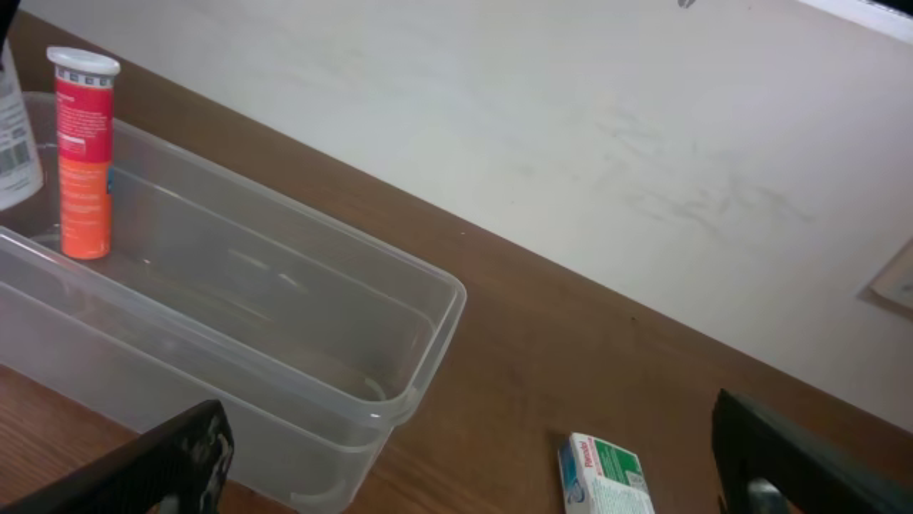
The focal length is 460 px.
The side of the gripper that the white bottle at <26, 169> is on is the left.
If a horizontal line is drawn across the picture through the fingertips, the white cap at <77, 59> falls above it.
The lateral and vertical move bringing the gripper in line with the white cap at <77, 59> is 0.222 metres left and 0.064 metres up.
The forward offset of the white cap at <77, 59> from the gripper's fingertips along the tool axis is 0.220 metres.
